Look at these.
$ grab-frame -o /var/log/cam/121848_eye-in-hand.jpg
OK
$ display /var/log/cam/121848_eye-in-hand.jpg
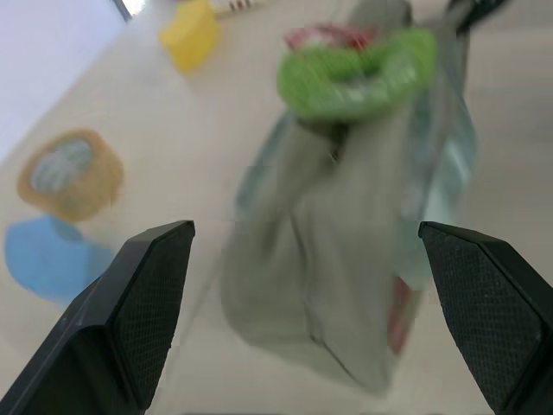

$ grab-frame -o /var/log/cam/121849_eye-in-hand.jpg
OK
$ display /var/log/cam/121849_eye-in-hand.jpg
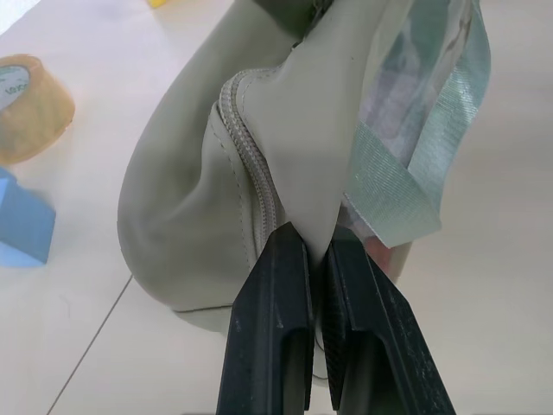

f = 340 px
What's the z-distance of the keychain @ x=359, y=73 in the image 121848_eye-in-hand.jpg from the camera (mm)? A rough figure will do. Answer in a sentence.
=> It's about 156 millimeters away.
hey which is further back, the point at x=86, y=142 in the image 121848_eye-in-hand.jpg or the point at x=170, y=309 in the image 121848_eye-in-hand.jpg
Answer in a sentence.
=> The farther one is the point at x=86, y=142 in the image 121848_eye-in-hand.jpg.
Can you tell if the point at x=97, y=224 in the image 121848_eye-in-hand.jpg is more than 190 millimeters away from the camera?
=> yes
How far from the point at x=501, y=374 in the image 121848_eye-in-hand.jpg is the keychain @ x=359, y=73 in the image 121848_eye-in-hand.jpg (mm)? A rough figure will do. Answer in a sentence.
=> My estimate is 131 millimeters.
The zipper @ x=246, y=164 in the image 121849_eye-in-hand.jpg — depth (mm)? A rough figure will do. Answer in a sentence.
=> The zipper @ x=246, y=164 in the image 121849_eye-in-hand.jpg sits about 90 millimeters away.
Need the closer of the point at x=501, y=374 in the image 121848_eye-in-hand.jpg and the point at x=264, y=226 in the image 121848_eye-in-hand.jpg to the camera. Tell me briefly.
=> Should be the point at x=501, y=374 in the image 121848_eye-in-hand.jpg.
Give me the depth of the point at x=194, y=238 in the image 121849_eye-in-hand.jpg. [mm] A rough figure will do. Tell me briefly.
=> Depth: 102 millimeters.
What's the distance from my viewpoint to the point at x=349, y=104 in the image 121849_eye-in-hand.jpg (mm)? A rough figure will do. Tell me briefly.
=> Roughly 82 millimeters from the viewpoint.
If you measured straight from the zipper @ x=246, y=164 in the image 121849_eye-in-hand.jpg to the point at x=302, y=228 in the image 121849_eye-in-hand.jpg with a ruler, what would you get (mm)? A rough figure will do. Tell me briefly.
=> About 23 millimeters, straight-line.
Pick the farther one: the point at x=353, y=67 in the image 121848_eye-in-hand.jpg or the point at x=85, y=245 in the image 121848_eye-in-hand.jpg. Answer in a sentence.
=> It would be the point at x=85, y=245 in the image 121848_eye-in-hand.jpg.
